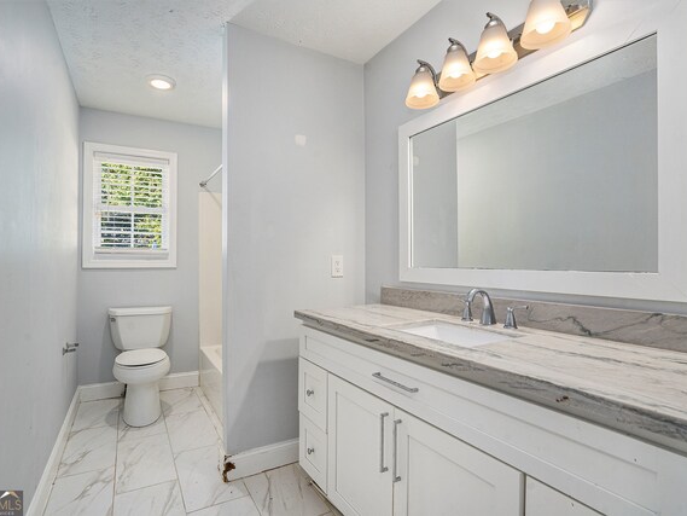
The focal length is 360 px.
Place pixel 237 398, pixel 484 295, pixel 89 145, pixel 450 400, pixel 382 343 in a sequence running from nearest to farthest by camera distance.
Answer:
pixel 450 400 → pixel 382 343 → pixel 484 295 → pixel 237 398 → pixel 89 145

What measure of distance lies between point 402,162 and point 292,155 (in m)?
0.62

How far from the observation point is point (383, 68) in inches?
83.0

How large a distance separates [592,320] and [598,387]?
0.55m

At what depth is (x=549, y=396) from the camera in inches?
28.9

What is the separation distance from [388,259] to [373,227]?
24 centimetres

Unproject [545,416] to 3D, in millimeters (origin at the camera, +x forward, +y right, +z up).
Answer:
(759, 420, -331)

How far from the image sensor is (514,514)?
810mm

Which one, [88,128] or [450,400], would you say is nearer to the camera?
[450,400]

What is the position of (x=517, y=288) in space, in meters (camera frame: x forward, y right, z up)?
(1.40, 0.67, -0.12)

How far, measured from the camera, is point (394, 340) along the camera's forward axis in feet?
3.72

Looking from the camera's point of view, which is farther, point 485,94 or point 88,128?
point 88,128

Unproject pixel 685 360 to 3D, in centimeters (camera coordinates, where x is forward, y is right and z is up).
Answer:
(90, 84, -25)

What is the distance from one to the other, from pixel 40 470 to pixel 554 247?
2.33 meters

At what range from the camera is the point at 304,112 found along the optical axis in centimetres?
207

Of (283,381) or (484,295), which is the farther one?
(283,381)

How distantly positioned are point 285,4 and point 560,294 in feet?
5.74

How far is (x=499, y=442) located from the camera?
2.78 ft

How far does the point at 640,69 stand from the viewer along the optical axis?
3.55 feet

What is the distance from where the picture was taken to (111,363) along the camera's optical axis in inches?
113

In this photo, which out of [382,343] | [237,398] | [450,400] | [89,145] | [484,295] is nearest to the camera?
[450,400]

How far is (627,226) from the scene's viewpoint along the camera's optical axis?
3.67 ft

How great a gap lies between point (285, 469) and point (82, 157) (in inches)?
109
